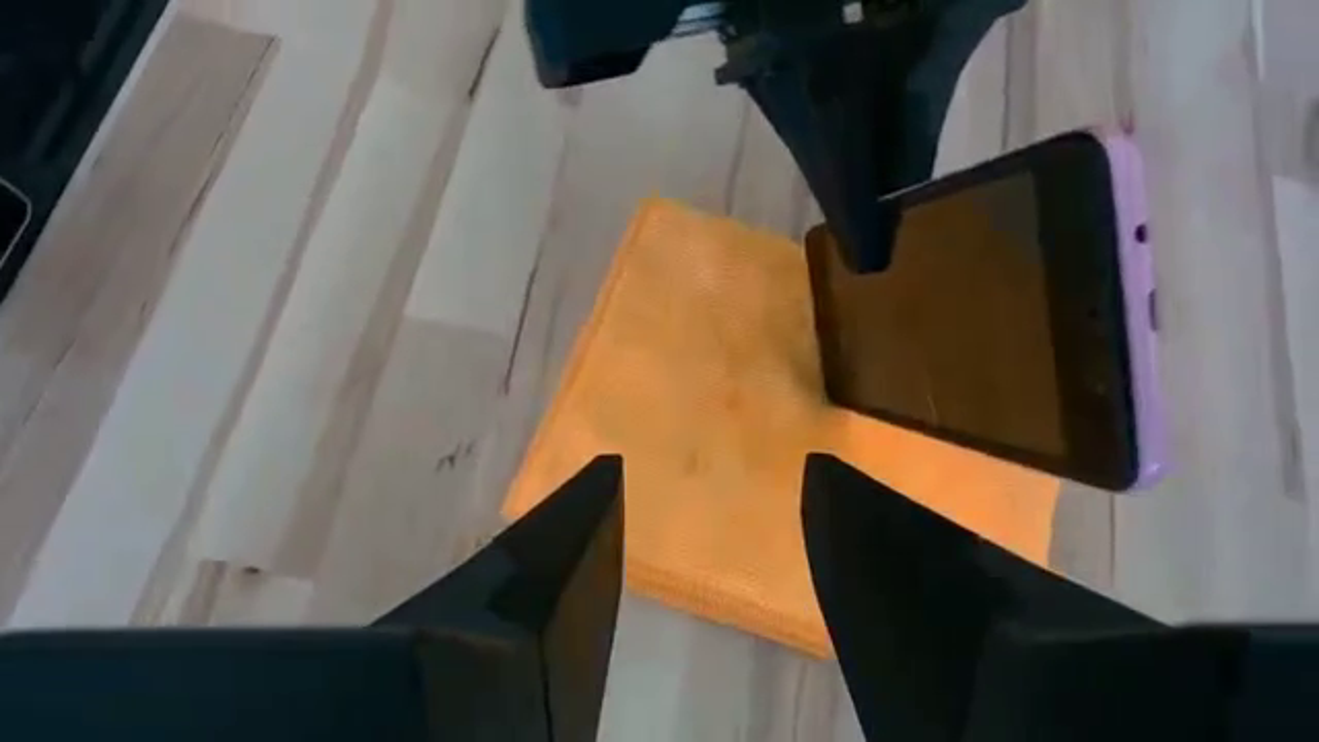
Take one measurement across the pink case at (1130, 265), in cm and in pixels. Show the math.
Physical span: about 7.0 cm
Edges: (1116, 135), (1154, 481)
Span in the image = sqrt((1154 - 1116)^2 + (481 - 135)^2) = 348 px
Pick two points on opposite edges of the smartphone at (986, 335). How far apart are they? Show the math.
Physical span: about 7.5 cm
Edges: (969, 170), (1000, 457)
Span in the image = sqrt((1000 - 969)^2 + (457 - 170)^2) = 289 px
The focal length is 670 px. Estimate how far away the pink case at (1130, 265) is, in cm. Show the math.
Distance = focal length * physical span / span in the image = 670 * 7.0 / 348 = 13.5 cm
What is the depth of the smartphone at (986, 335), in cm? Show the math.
Distance = focal length * physical span / span in the image = 670 * 7.5 / 289 = 17.4 cm
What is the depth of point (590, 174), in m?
0.299
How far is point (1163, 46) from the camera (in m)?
0.370
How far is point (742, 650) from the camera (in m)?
0.250
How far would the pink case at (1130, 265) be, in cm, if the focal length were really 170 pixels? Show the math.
Distance = focal length * physical span / span in the image = 170 * 7.0 / 348 = 3.4 cm
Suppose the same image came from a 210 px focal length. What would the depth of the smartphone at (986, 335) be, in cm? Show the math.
Distance = focal length * physical span / span in the image = 210 * 7.5 / 289 = 5.4 cm
